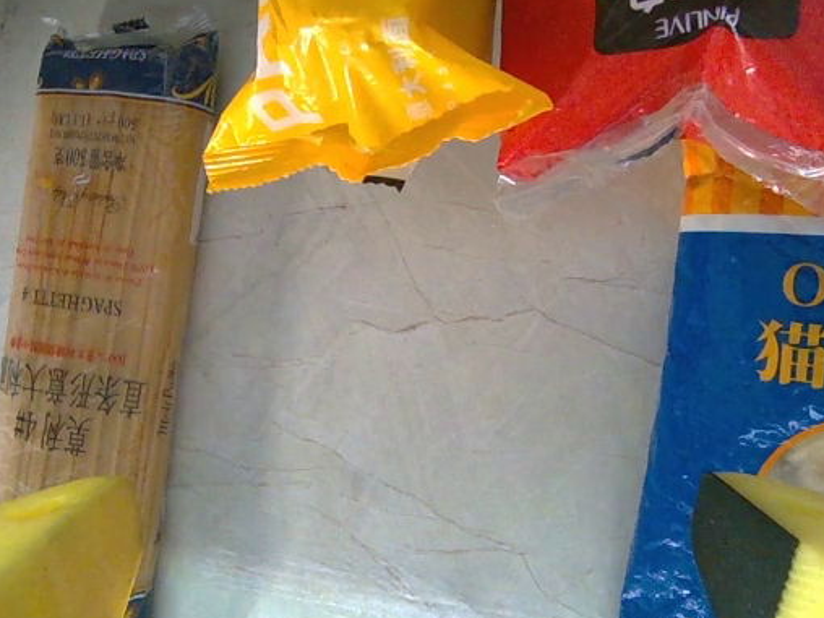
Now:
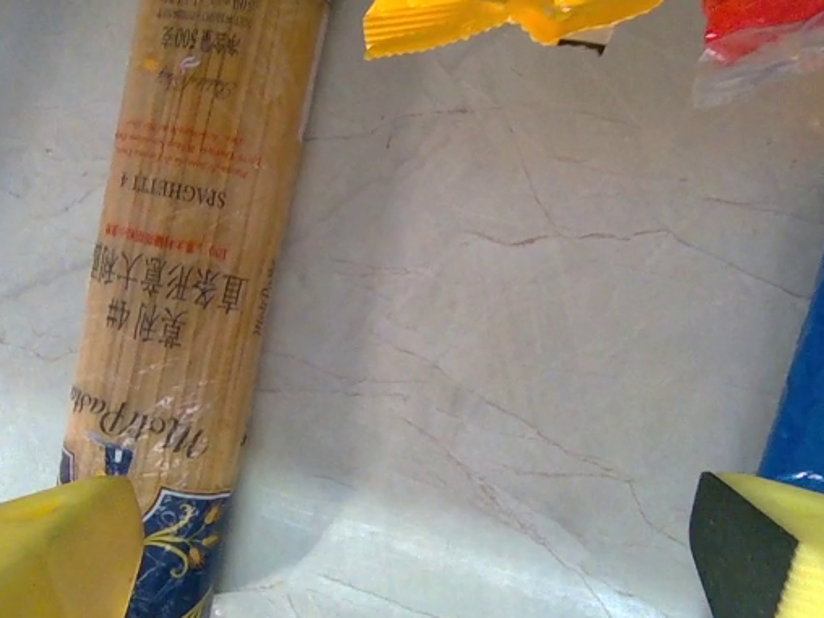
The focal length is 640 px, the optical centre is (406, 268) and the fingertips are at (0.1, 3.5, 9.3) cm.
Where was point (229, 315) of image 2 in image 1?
[132, 419]
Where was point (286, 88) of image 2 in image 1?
[173, 197]
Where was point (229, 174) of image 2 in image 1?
[124, 283]
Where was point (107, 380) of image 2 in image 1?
[18, 491]
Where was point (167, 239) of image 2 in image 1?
[69, 349]
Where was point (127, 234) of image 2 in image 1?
[30, 346]
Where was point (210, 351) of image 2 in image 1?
[115, 455]
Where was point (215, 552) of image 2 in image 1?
out of view
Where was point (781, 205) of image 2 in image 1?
[635, 280]
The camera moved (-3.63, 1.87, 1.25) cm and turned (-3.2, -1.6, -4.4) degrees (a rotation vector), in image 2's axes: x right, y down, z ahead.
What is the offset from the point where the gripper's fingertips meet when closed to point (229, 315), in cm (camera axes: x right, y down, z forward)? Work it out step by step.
In image 1: (132, 419)
Lens distortion: small
With the camera's turn undone = (132, 419) rotated by (3.2, 1.6, 4.4) degrees = (147, 360)
Shift in x = 147 - 229 = -82 px
Pixels from centre = 147 - 406 = -259 px
Depth = (focal length · move right - pixels from centre · move ahead) / shift = (640 · (-3.63) - (-259) · 1.25) / (-82) = (-2323.2 - (-323.75)) / (-82) = -1999.45 / (-82) = 24.4 cm
Right of the camera = (x - centre x) · depth / focal length = (229 - 406) · 24.4 / 640 = -6.7 cm
Down from the camera = (y - centre y) · depth / focal length = (315 - 268) · 24.4 / 640 = 1.8 cm
Offset = (right, down, depth) - fingertips = (-6.7, 1.8, 24.4) - (0.1, 3.5, 9.3) = (-6.8, -1.7, 15.1) cm
Is that point where the fingertips would close? no
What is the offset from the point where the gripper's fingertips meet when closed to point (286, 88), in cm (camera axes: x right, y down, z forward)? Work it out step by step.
In image 1: (173, 197)
Lens distortion: small
With the camera's turn undone = (173, 197) rotated by (3.2, 1.6, 4.4) degrees = (199, 144)
Shift in x = 199 - 286 = -87 px
Pixels from centre = 199 - 406 = -207 px
Depth = (focal length · move right - pixels from centre · move ahead) / shift = (640 · (-3.63) - (-207) · 1.25) / (-87) = (-2323.2 - (-258.75)) / (-87) = -2064.45 / (-87) = 23.7 cm
Right of the camera = (x - centre x) · depth / focal length = (286 - 406) · 23.7 / 640 = -4.4 cm
Down from the camera = (y - centre y) · depth / focal length = (88 - 268) · 23.7 / 640 = -6.7 cm
Offset = (right, down, depth) - fingertips = (-4.4, -6.7, 23.7) - (0.1, 3.5, 9.3) = (-4.5, -10.2, 14.4) cm
Is that point where the fingertips would close? no
